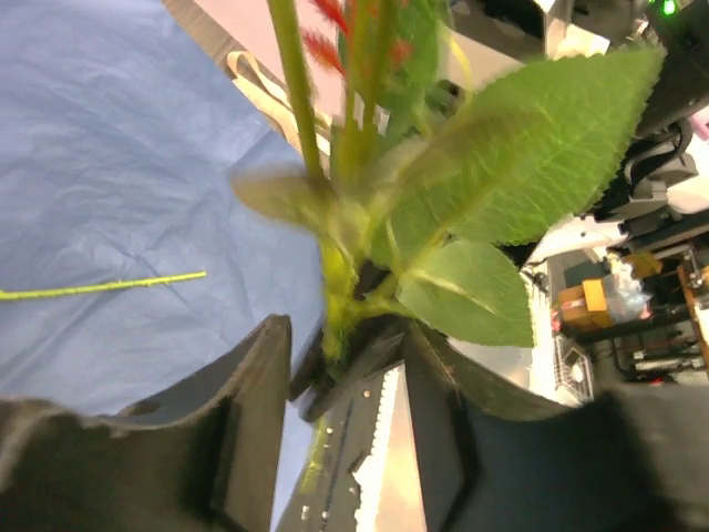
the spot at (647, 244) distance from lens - 0.450 metres
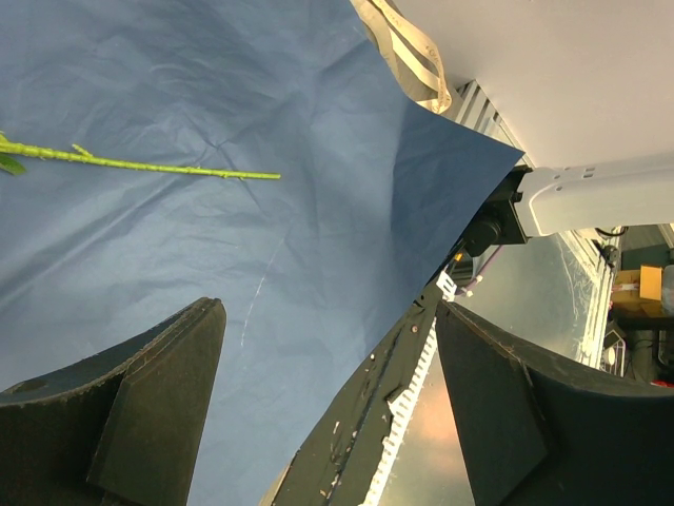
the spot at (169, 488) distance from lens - 0.098 metres
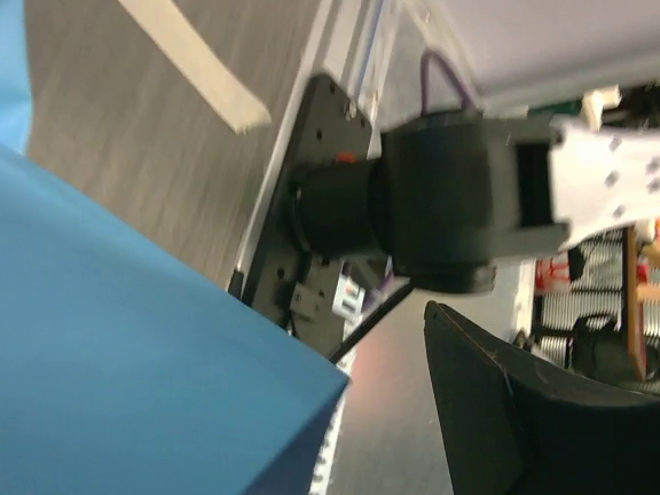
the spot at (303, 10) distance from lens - 0.314 metres
